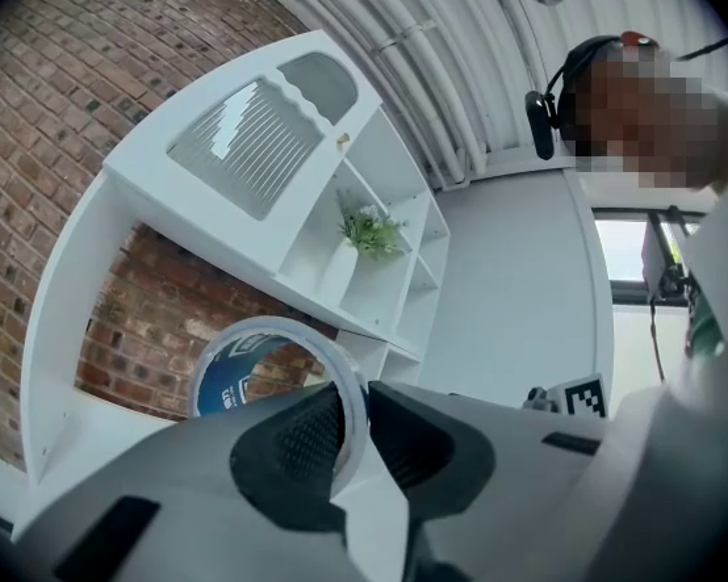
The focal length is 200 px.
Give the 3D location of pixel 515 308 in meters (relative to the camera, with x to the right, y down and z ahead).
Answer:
(0.828, 0.101, 0.943)

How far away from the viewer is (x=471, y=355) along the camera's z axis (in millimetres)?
984

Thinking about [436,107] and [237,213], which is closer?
[237,213]

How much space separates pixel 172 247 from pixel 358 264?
0.655 m

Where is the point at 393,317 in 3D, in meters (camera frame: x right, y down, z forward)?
(0.093, 0.083, 0.619)

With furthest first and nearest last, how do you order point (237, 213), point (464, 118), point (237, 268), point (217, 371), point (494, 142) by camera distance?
point (494, 142)
point (464, 118)
point (237, 268)
point (237, 213)
point (217, 371)

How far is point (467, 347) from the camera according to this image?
1.017m

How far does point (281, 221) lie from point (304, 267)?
344mm

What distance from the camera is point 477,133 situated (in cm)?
123.1

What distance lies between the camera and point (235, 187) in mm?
250

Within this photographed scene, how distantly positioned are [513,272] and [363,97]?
1.156 m

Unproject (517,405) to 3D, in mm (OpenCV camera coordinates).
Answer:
(724, 548, 746)

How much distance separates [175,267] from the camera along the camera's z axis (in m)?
0.409

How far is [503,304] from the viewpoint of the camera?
98.9cm

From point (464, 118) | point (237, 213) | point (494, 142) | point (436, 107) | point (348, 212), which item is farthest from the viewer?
point (494, 142)

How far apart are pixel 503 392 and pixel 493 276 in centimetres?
65.3

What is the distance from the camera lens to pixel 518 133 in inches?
42.47

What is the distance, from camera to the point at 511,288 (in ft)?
3.269

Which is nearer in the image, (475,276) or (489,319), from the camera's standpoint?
(489,319)

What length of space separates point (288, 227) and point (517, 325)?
114.5 cm

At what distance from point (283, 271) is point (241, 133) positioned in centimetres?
40.8

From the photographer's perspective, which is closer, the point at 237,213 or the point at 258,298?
the point at 237,213

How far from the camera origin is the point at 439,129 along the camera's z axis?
0.988 m
